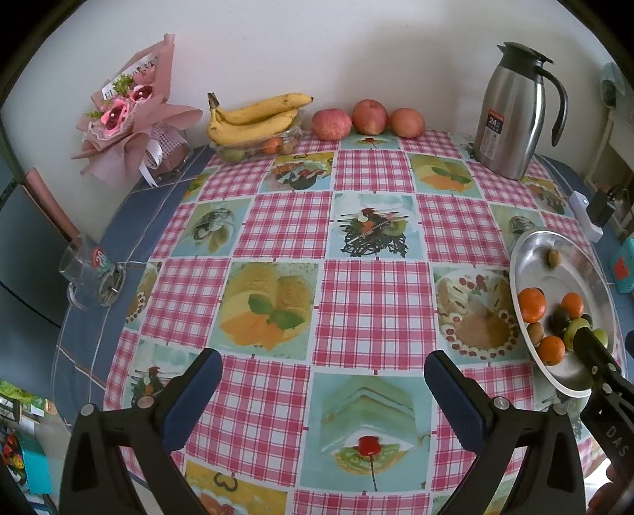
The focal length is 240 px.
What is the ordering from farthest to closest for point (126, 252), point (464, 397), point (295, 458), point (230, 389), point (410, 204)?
1. point (126, 252)
2. point (410, 204)
3. point (230, 389)
4. point (295, 458)
5. point (464, 397)

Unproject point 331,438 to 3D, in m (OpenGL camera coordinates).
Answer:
(0.009, -0.143, -0.186)

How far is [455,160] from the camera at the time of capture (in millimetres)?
369

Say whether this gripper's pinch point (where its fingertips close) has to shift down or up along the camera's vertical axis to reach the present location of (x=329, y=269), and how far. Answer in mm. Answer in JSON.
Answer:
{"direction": "up", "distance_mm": 45}

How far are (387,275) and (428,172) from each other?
218mm

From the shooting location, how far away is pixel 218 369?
99 millimetres

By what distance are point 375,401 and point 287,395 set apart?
0.273 feet

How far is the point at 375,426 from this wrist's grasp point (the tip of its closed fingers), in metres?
0.123

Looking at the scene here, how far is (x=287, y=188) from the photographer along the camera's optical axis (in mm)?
365

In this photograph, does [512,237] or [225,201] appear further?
[225,201]

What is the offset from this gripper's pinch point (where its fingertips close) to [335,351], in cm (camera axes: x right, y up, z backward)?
(1.4, -3.5, -10.0)

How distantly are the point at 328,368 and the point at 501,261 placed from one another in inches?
10.06

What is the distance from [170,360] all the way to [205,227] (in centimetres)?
21.0

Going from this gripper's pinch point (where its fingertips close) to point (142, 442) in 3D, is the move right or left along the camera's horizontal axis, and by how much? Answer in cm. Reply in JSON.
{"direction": "left", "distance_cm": 5.1}

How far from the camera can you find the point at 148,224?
1.270 ft

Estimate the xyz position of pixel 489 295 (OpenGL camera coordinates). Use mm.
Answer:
(197, -19, -236)

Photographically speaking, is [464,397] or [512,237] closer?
[464,397]

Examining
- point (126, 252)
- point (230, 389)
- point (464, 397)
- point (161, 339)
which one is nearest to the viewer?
point (464, 397)

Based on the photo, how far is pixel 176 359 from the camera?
241 mm

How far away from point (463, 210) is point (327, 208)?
0.669ft

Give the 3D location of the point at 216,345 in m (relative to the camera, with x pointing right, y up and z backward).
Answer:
(-0.117, -0.074, -0.247)

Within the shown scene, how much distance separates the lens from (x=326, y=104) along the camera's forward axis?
43.2 cm

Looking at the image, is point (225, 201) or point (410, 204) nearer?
point (410, 204)

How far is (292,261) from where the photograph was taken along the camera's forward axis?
29.3 centimetres

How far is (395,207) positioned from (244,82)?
434 millimetres

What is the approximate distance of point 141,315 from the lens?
0.916 ft

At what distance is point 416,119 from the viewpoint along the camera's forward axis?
14.89 inches
